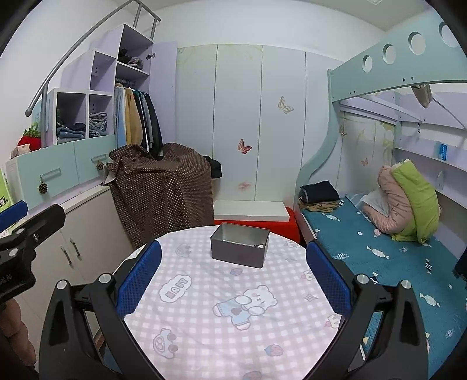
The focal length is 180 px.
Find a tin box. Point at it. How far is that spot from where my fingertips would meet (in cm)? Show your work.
Where the fingertips would meet: pixel (234, 240), depth ≈ 12.9 cm
Tin box: pixel (240, 245), depth ≈ 43.1 cm
Forward = object depth − fingertip depth = 43.1 − 12.9 = 30.2 cm
Right of the fingertips ≈ 1.6 cm
Down from the fingertips ≈ 9.8 cm
Distance = √(forward² + right² + down²) = √(30.2² + 1.6² + 9.8²) = 31.8 cm
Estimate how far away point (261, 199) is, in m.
1.676
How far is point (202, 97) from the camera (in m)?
1.410
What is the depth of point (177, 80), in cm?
135.6
